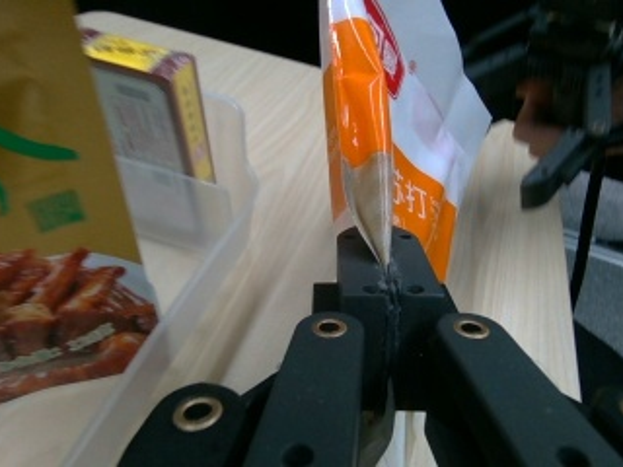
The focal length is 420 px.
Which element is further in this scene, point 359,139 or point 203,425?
point 359,139

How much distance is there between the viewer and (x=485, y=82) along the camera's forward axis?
0.801 feet

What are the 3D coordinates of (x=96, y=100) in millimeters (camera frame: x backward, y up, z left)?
(-129, 40, 64)

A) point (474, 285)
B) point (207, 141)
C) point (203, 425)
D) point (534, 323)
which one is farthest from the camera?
point (474, 285)

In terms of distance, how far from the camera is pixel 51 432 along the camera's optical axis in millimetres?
195

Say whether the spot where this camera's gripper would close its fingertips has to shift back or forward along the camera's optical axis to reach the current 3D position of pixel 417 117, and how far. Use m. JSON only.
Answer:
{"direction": "forward", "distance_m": 0.048}

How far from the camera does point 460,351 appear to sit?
2.54 inches

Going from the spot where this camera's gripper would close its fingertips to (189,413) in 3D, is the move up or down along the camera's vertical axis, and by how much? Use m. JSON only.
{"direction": "down", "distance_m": 0.017}

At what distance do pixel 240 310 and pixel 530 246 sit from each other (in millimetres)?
223

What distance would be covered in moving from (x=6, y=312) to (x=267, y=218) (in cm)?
17.7

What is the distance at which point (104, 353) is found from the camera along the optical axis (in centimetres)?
19.5

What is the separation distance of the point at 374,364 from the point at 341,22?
0.254 feet

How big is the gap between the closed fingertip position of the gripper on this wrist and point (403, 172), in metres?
0.053

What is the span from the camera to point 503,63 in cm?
24.1

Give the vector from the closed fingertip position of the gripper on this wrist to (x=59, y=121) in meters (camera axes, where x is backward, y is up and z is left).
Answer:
(-0.016, 0.040, 0.091)

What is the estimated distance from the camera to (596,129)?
0.196m

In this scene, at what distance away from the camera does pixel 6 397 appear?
7.71 inches

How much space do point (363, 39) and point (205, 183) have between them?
0.151m

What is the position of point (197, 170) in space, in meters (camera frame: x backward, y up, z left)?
(-0.236, 0.035, 0.062)

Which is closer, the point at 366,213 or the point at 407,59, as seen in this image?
the point at 366,213

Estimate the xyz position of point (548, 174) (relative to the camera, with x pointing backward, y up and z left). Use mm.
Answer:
(-192, 28, -111)

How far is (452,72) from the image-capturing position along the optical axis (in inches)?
6.86

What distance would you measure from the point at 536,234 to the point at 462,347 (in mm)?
305

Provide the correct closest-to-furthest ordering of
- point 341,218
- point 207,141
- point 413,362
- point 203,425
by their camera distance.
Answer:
point 203,425 < point 413,362 < point 341,218 < point 207,141

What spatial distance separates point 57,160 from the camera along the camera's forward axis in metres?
0.135

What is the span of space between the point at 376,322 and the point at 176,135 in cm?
16.9

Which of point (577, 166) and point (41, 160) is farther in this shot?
point (577, 166)
